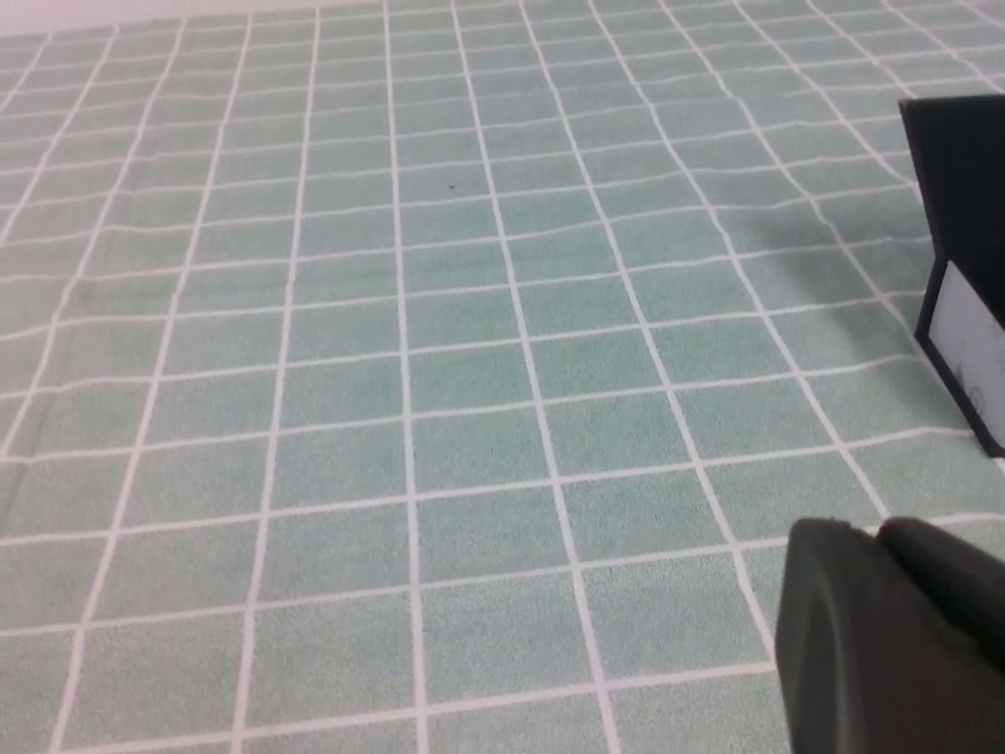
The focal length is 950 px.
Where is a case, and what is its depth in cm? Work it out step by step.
Position in the image: (968, 236)
Edges: (952, 98), (952, 395)
Apparent size = 395 − 98 = 297 px
True size ≈ 11.3 cm
Distance from the camera = focal length × true size / apparent size = 950 × 11.3 / 297 = 36.1 cm
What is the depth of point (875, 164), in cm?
47.2
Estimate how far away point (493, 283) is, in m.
0.413
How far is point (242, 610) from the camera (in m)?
0.285
